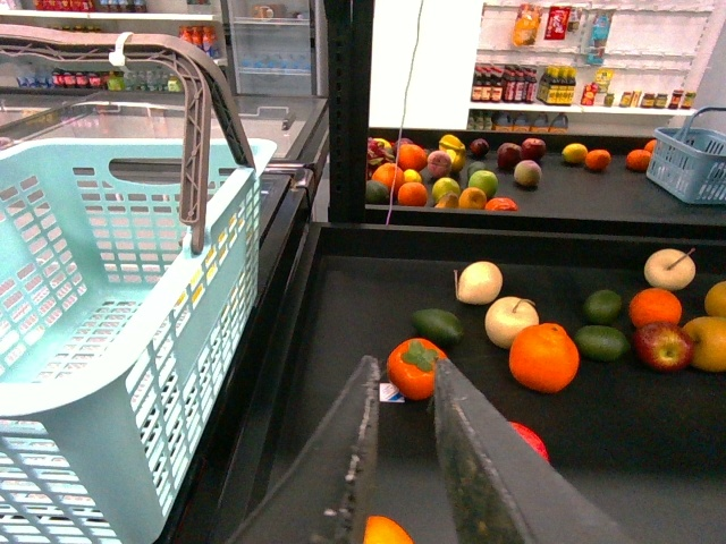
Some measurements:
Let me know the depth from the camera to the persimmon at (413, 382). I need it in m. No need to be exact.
About 0.61 m.
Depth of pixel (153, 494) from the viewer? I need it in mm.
About 285 mm.
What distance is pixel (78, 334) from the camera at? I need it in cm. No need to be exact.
About 50 cm.
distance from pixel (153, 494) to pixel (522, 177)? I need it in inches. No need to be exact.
About 53 in.
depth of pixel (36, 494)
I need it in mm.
About 250 mm.
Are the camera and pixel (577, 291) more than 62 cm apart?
Yes.
